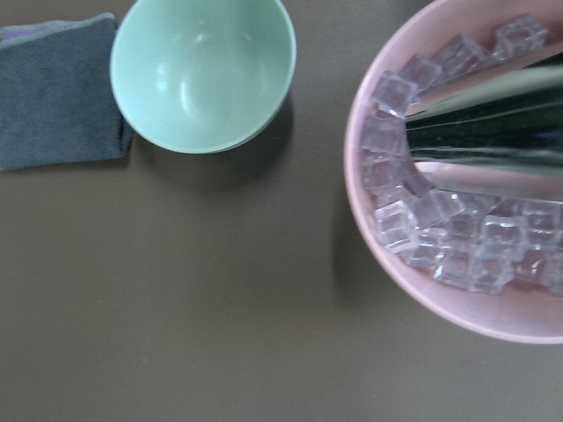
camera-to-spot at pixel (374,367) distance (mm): 311
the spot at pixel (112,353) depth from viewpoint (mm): 344
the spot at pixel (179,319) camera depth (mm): 336
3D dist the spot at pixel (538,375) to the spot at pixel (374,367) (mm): 117
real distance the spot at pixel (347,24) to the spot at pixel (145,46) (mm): 165
